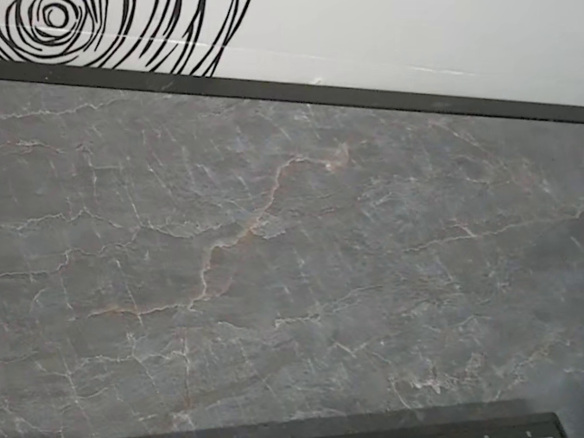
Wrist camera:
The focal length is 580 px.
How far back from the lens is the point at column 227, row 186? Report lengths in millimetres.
426

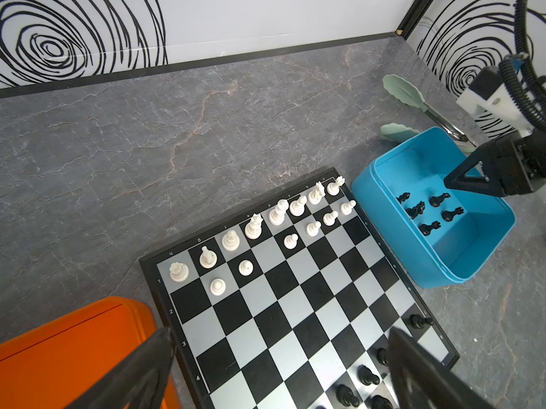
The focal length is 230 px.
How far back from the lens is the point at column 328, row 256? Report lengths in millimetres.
288

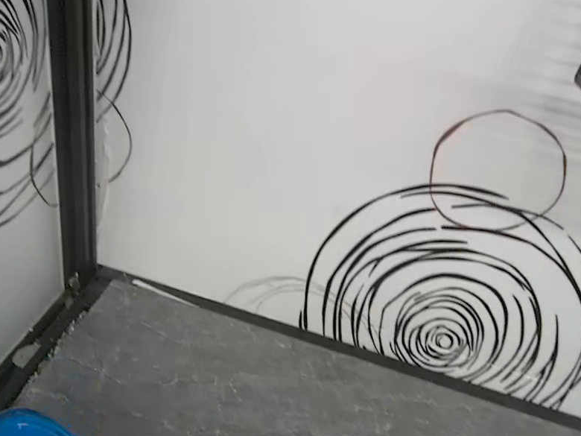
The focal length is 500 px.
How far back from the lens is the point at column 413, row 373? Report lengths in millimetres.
551

